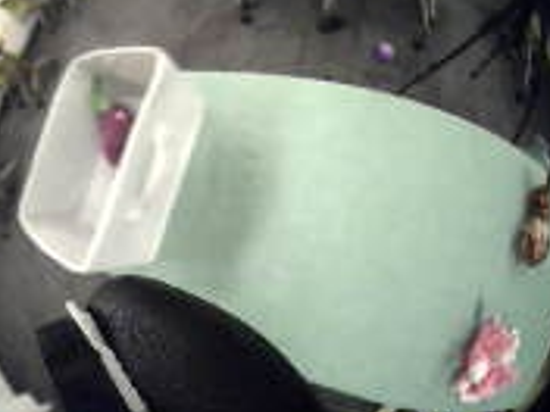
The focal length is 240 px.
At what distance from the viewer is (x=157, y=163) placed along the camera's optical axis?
0.309 metres

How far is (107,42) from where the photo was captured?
47.93 inches

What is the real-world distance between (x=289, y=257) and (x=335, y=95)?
10.46 inches

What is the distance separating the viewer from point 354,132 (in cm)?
40.8

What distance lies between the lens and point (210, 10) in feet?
3.909

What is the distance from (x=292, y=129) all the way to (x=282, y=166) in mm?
63

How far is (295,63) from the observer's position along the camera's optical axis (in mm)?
1143

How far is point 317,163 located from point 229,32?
1.194 m

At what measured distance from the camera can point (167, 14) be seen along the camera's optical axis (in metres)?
1.205

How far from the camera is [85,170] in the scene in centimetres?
38.3

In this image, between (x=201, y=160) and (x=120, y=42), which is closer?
(x=201, y=160)

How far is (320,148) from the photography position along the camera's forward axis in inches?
16.02

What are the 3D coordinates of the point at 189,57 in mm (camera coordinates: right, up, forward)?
(-407, 842, 1177)

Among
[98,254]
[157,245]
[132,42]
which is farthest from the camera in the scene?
[132,42]

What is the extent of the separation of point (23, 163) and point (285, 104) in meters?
2.088

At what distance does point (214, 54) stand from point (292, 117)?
3.492 ft

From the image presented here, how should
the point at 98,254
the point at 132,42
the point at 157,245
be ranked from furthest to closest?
the point at 132,42 → the point at 157,245 → the point at 98,254

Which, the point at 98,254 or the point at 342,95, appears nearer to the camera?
the point at 98,254

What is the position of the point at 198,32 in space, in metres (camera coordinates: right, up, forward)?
(-0.341, 1.015, 1.184)

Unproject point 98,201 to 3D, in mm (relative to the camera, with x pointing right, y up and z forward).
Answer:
(-343, 0, 400)

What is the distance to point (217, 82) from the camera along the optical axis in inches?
16.19

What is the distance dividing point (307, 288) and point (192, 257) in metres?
0.190
